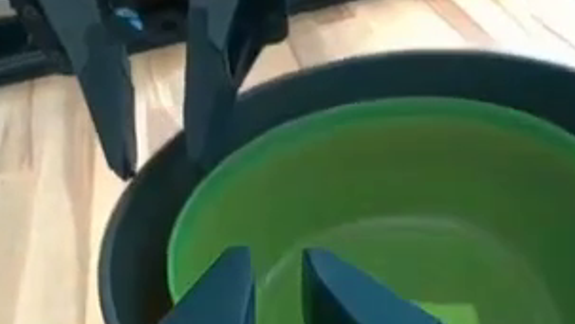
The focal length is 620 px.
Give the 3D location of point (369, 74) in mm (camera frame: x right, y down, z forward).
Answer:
(27, -29, 213)

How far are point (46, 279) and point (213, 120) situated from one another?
0.879 ft

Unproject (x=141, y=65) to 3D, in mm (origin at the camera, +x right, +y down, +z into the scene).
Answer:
(-146, -96, 608)

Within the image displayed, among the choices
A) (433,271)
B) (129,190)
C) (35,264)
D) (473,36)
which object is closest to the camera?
(129,190)

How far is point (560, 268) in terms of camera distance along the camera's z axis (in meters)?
0.18

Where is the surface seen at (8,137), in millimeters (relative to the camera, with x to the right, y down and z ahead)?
(-252, -22, 538)

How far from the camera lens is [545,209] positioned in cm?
18.5

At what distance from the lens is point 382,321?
0.08 m

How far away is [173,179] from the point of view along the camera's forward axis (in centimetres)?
18.4

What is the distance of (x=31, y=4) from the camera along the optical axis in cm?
19.7

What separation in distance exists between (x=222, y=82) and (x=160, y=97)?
382mm

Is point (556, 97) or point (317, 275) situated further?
point (556, 97)

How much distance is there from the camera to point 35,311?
374 millimetres

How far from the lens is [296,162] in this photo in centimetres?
20.1

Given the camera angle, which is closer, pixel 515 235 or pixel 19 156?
pixel 515 235

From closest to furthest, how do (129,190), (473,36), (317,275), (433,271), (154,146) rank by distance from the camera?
1. (317,275)
2. (129,190)
3. (433,271)
4. (154,146)
5. (473,36)

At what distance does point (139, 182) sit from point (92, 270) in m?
0.24

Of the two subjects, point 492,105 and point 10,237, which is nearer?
point 492,105

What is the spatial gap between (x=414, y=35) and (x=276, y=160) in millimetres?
409

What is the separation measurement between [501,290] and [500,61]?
2.80 inches

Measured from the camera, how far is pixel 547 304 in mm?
177

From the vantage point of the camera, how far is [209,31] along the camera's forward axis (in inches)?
7.40
